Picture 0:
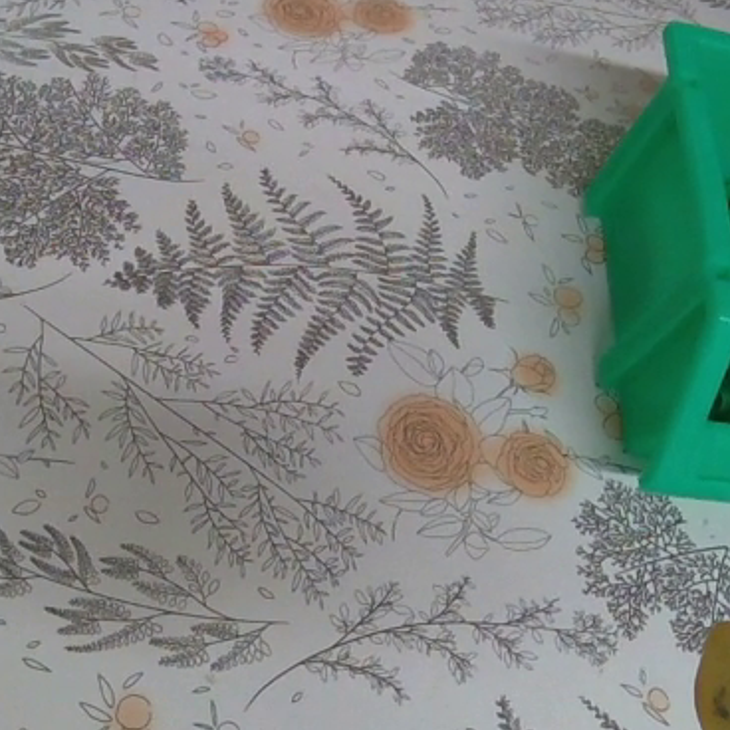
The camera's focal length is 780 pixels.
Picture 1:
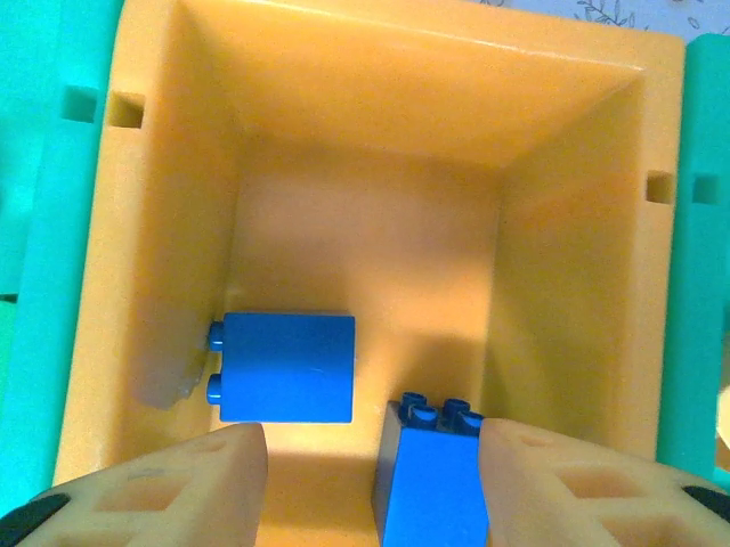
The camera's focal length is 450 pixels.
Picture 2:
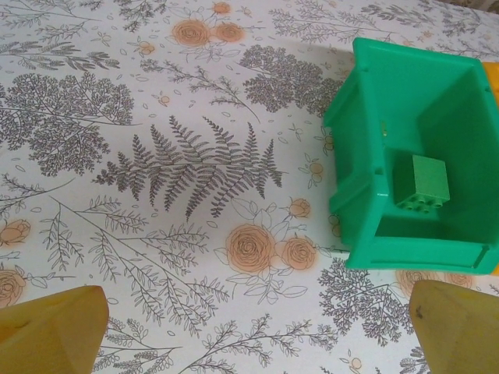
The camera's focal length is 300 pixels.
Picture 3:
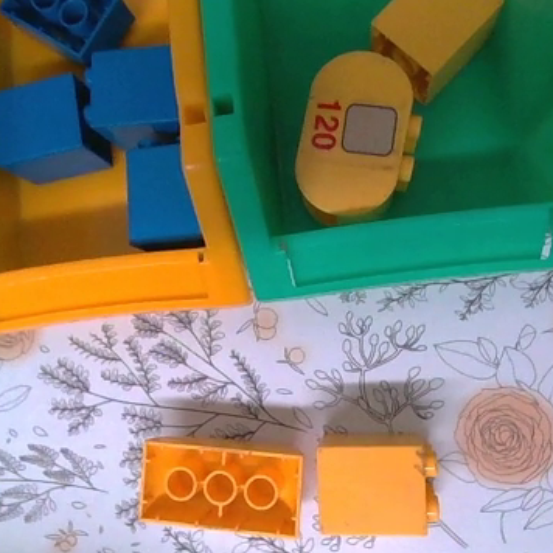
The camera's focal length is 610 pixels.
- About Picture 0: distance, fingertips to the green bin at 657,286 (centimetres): 25.6
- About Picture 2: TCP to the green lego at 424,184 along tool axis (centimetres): 16.5
